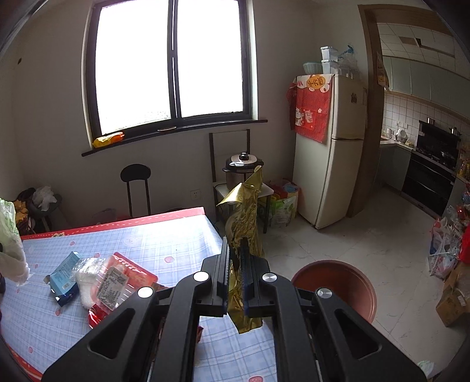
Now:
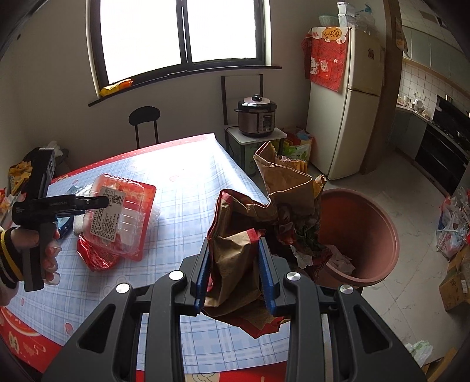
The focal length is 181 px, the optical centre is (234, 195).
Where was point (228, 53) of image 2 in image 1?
[216, 107]
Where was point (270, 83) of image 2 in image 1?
[256, 137]
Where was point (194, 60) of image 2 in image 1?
[183, 116]
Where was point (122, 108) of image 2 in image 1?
[114, 162]
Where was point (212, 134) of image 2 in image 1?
[201, 208]
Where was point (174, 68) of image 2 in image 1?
[164, 124]
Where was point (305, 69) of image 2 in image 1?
[290, 119]
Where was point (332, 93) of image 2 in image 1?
[317, 144]
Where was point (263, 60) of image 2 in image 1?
[249, 114]
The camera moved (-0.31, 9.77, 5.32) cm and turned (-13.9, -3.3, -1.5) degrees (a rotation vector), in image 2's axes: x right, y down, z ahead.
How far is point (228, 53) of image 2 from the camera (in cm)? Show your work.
Same point in image 1: (216, 107)
Lens distortion: too large to triangulate
Depth ≈ 119.4 cm
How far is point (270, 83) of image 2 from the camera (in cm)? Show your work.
Same point in image 1: (256, 137)
Lens distortion: too large to triangulate
Depth ≈ 132.4 cm
